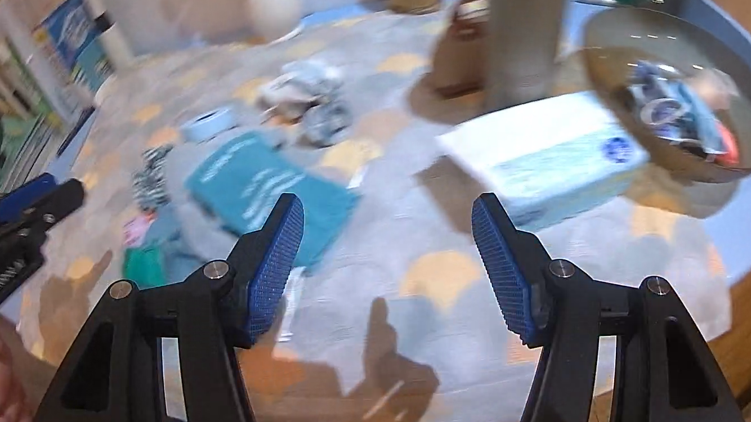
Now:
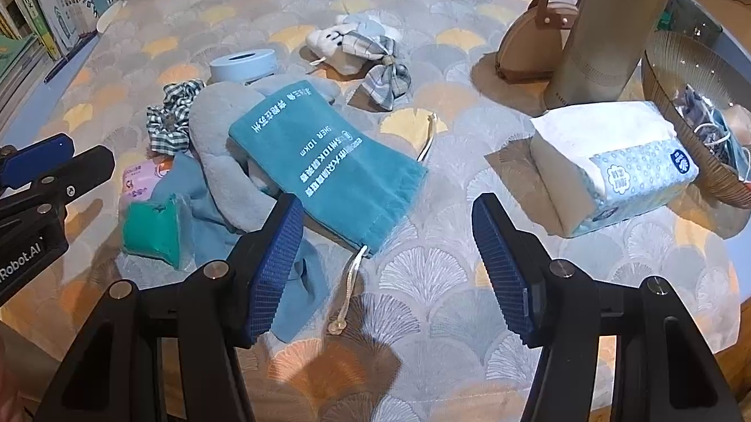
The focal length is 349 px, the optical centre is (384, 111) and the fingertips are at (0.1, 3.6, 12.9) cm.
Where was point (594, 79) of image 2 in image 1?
[512, 83]
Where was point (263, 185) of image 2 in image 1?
[223, 223]
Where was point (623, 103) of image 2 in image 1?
[546, 100]
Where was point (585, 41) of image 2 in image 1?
[497, 47]
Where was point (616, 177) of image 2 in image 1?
[524, 182]
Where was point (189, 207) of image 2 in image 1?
[170, 248]
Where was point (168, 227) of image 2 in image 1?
[155, 264]
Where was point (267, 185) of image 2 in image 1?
[225, 223]
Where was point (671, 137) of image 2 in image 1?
[606, 125]
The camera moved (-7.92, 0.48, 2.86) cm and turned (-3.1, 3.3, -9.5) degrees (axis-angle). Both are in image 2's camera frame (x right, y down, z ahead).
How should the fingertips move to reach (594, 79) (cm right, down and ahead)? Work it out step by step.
In image 1: (512, 83)
Lens distortion: too large to triangulate
Depth by eye ≈ 25.0 cm
Right of the camera ≈ 17.3 cm
Down from the camera ≈ -2.6 cm
From the fingertips = (right, down, depth) − fingertips = (17.3, -2.6, 25.0) − (0.1, 3.6, 12.9) = (17.2, -6.2, 12.1) cm
Between the fingers? no
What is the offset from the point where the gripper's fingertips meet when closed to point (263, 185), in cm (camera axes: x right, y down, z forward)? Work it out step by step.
In image 1: (223, 223)
Lens distortion: too large to triangulate
Depth by eye ≈ 21.9 cm
Right of the camera ≈ -8.1 cm
Down from the camera ≈ 5.0 cm
From the fingertips = (right, down, depth) − fingertips = (-8.1, 5.0, 21.9) − (0.1, 3.6, 12.9) = (-8.2, 1.4, 9.0) cm
Between the fingers? no
